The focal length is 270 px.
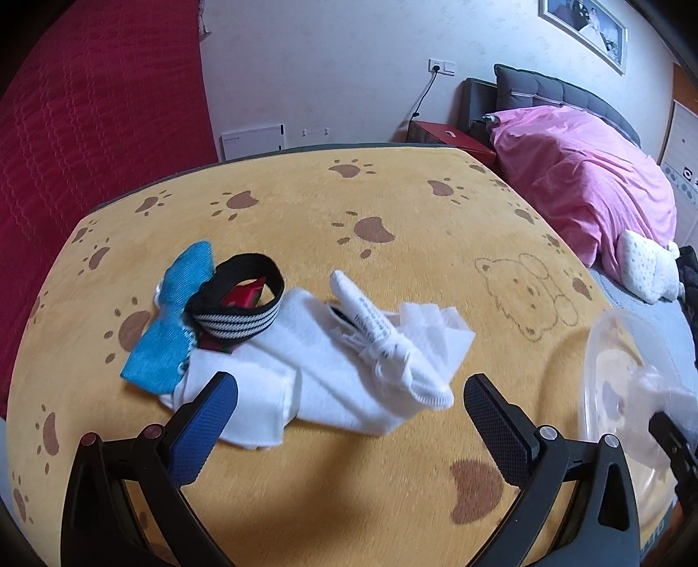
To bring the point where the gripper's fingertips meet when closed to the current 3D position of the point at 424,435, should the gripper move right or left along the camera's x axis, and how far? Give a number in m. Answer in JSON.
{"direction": "right", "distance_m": 0.046}

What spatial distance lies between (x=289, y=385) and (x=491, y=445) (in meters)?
0.100

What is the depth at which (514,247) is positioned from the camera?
0.847 feet

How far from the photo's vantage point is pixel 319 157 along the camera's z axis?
370 millimetres

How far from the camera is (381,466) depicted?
13.3 centimetres

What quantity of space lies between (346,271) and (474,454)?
0.171m

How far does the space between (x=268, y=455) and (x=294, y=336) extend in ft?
0.253

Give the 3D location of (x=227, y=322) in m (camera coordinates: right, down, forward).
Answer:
(-0.068, 0.015, 0.140)

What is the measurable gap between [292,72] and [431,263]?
1562 mm

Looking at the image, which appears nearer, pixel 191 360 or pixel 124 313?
pixel 191 360

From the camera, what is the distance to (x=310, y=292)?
0.210 metres

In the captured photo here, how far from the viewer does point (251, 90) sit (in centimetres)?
115.2

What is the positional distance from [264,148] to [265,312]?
1659mm

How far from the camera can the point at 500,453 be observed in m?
0.072

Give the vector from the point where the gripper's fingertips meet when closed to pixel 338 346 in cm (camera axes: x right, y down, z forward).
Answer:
(-0.6, -0.3, 3.6)

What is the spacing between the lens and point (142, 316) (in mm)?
188

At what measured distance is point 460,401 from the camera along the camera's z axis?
15.8 cm

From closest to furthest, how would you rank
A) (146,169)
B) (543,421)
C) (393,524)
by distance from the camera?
1. (393,524)
2. (543,421)
3. (146,169)

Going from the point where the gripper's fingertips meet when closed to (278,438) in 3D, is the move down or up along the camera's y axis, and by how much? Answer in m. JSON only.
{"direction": "down", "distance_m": 0.043}

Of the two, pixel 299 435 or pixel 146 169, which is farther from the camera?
pixel 146 169

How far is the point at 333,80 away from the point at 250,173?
52.88 inches

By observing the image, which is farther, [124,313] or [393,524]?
[124,313]

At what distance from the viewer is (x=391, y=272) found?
22.6cm

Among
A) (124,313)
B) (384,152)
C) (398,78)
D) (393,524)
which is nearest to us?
(393,524)

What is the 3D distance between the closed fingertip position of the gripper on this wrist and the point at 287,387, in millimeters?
34

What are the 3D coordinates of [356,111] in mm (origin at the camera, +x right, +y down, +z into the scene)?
(42, -1101, 1323)

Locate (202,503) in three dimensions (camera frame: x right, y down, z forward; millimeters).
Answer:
(-89, 126, 108)
